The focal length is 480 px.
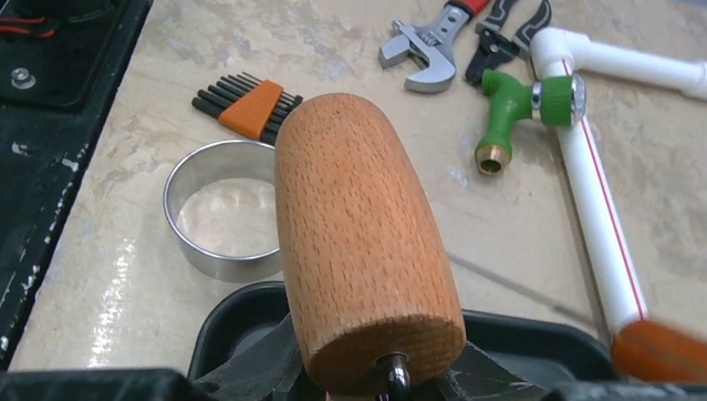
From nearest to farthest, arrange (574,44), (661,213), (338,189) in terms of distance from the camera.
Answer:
1. (338,189)
2. (661,213)
3. (574,44)

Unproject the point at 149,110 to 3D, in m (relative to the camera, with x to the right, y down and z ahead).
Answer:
(-0.140, -0.062, 0.339)

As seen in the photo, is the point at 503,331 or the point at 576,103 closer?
the point at 503,331

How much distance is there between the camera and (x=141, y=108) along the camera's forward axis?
0.34 metres

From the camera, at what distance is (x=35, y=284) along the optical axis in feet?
0.85

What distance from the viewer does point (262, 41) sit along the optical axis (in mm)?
400

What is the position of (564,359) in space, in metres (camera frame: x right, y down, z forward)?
(0.130, 0.097, 0.284)

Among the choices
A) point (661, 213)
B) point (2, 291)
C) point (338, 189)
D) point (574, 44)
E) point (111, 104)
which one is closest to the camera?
point (338, 189)

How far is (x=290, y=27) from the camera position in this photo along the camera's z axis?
0.42m

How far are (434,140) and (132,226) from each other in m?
0.22

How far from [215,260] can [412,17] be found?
313 mm

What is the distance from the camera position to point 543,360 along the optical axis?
11.23 inches

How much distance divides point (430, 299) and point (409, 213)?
0.02 metres

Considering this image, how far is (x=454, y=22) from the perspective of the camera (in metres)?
0.45

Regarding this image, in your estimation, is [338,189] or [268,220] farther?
[268,220]

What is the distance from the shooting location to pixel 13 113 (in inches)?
12.31

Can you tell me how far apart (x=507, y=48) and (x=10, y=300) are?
1.386 ft

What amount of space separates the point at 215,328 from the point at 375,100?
22.2cm

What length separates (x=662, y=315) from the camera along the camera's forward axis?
321 millimetres

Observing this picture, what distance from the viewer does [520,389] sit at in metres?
0.07

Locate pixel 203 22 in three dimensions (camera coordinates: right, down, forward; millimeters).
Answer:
(-121, -143, 399)

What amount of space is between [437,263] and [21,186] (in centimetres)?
29.5

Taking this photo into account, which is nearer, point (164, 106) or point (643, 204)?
point (164, 106)
